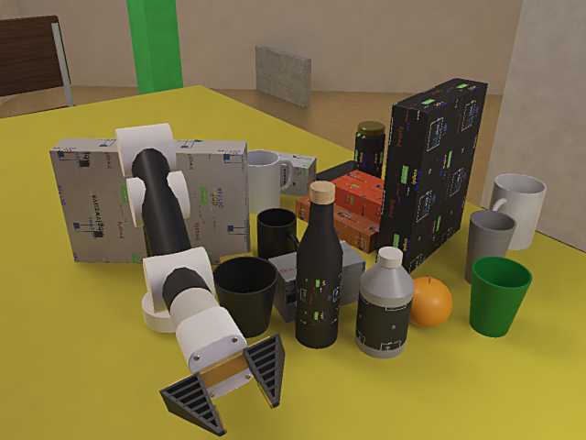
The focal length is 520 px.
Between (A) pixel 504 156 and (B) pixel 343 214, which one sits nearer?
(B) pixel 343 214

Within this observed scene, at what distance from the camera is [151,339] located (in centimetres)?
71.9

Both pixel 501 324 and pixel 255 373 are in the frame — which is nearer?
pixel 255 373

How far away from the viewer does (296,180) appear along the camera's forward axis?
109.4cm

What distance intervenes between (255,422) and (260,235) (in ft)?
1.092

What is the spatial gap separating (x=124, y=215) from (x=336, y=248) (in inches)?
15.01

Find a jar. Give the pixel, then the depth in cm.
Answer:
(369, 148), 106.1 cm

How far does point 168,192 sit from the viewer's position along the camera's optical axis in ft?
2.094

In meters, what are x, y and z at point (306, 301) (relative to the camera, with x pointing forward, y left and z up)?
(0.673, -0.017, -0.105)

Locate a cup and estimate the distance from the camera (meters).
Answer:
(488,238), 0.781 meters

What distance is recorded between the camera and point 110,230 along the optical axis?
33.49 inches

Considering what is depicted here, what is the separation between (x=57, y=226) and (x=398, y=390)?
70.2 centimetres

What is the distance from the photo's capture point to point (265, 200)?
1028 mm

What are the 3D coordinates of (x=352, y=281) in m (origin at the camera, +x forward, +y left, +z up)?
(0.773, -0.088, -0.092)

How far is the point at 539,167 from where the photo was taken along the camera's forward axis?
2251 millimetres

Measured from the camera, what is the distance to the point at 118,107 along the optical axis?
1.644 m

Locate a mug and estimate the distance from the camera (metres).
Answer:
(276, 236), 0.845 metres

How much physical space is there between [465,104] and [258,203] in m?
0.428

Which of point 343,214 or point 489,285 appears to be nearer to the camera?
point 489,285

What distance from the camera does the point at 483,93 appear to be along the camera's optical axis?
0.858 m
